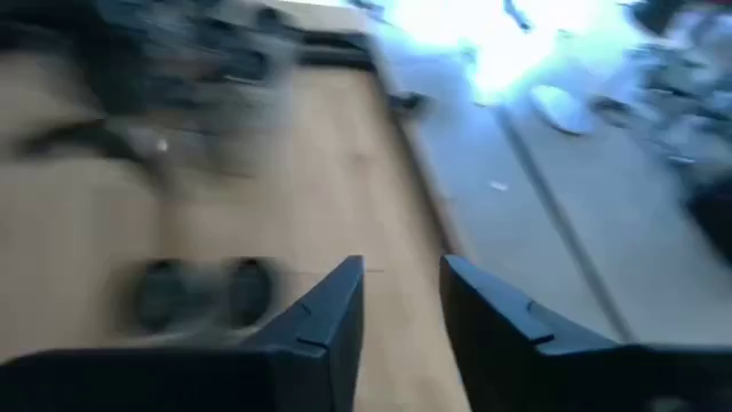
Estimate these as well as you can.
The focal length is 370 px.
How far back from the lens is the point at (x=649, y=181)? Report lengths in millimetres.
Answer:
2333
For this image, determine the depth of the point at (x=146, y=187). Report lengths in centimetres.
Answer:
44.8
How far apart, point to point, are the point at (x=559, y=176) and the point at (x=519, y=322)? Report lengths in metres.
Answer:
2.278
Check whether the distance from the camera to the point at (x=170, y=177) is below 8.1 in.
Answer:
No
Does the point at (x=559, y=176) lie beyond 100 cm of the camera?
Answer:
Yes
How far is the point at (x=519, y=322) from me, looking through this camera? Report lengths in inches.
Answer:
2.6
